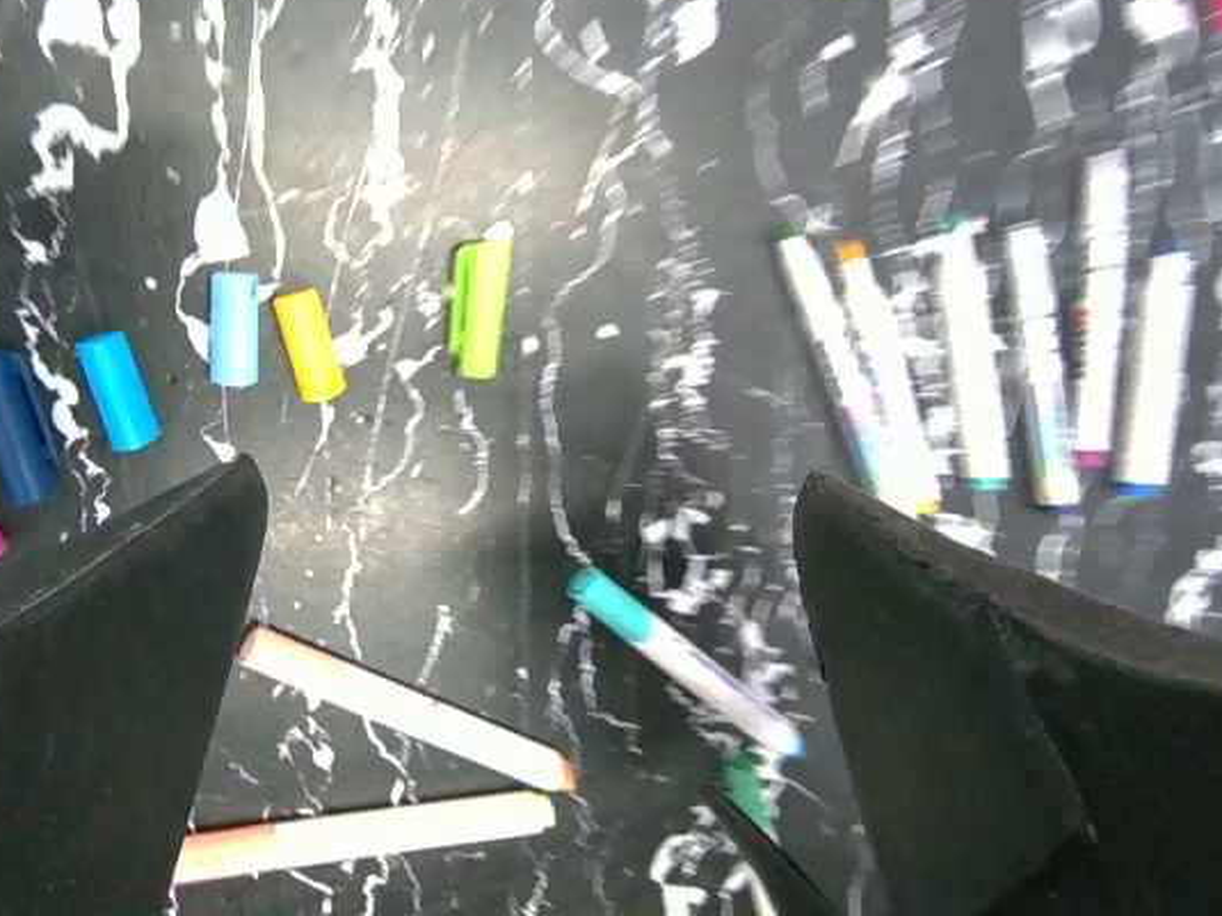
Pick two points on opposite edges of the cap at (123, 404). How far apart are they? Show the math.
Physical size ~ 3.1 cm
Opposite edges: (98, 334), (140, 448)
Size in the image = sqrt((140 - 98)**2 + (448 - 334)**2) = 121 px
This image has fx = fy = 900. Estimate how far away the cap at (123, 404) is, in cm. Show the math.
Distance from the camera = focal length * physical size / size in the image = 900 * 3.1 / 121 = 23.1 cm
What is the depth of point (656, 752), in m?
0.33
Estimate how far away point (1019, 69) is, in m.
0.33
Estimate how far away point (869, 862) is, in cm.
38.0
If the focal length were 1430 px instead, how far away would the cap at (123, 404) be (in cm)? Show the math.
Distance from the camera = focal length * physical size / size in the image = 1430 * 3.1 / 121 = 36.6 cm
